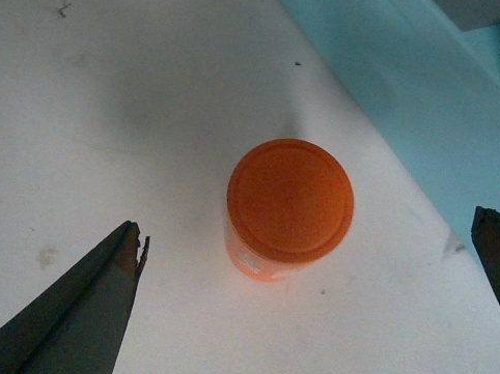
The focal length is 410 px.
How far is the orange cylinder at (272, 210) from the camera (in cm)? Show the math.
Actual size ≈ 4.4 cm
Opposite edges: (227, 210), (353, 210)
Size in pixels = 353 − 227 = 126 px
Depth = focal length × actual size / size in pixels = 410 × 4.4 / 126 = 14.3 cm
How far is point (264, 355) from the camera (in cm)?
20.2
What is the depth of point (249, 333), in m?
0.205
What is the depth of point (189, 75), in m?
0.259
